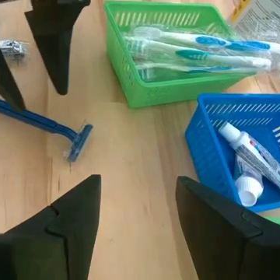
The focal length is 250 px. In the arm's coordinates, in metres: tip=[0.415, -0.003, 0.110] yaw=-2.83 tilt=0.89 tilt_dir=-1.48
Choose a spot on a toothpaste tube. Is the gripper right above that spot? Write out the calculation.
Toothpaste tube: pixel (254, 164)
Spot straight below the gripper: (96, 230)
Gap right in the picture ≈ 0.171 m
Gap up in the picture ≈ 0.074 m
Picture right, in the arm's axes = (cos(yaw), sin(yaw)) = (cos(-2.83), sin(-2.83)) = (-0.952, -0.307)
Picture up, in the arm's axes = (-sin(yaw), cos(yaw)) = (0.307, -0.952)
Move = gap right × picture right + gap up × picture up = 0.171 × (-0.952, -0.307) + 0.074 × (0.307, -0.952) = (-0.140, -0.123) m
New position = tip + move = (0.415, -0.003) + (-0.140, -0.123) = (0.275, -0.126) m
Length of the move = √((-0.140)² + (-0.123)²) = 0.186 m
Lined up (within 0.02 m)? 0.186 ≥ 0.02, so no
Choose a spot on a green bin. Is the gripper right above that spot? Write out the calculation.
Green bin: pixel (142, 90)
Spot straight below the gripper: (96, 230)
Gap right in the picture ≈ 0.029 m
Gap up in the picture ≈ 0.117 m
Picture right, in the arm's axes = (cos(yaw), sin(yaw)) = (cos(-2.83), sin(-2.83)) = (-0.952, -0.307)
Picture up, in the arm's axes = (-sin(yaw), cos(yaw)) = (0.307, -0.952)
Move = gap right × picture right + gap up × picture up = 0.029 × (-0.952, -0.307) + 0.117 × (0.307, -0.952) = (0.008, -0.120) m
New position = tip + move = (0.415, -0.003) + (0.008, -0.120) = (0.423, -0.123) m
Length of the move = √(0.008² + (-0.120)²) = 0.120 m
Lined up (within 0.02 m)? 0.120 ≥ 0.02, so no
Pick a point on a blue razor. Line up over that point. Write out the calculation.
Blue razor: pixel (29, 120)
Spot straight below the gripper: (96, 230)
Gap right in the picture ≈ -0.067 m
Gap up in the picture ≈ 0.090 m
Picture right, in the arm's axes = (cos(yaw), sin(yaw)) = (cos(-2.83), sin(-2.83)) = (-0.952, -0.307)
Picture up, in the arm's axes = (-sin(yaw), cos(yaw)) = (0.307, -0.952)
Move = gap right × picture right + gap up × picture up = -0.067 × (-0.952, -0.307) + 0.090 × (0.307, -0.952) = (0.091, -0.065) m
New position = tip + move = (0.415, -0.003) + (0.091, -0.065) = (0.506, -0.068) m
Length of the move = √(0.091² + (-0.065)²) = 0.112 m
Already lined up (within 0.02 m)? 0.112 ≥ 0.02, so no
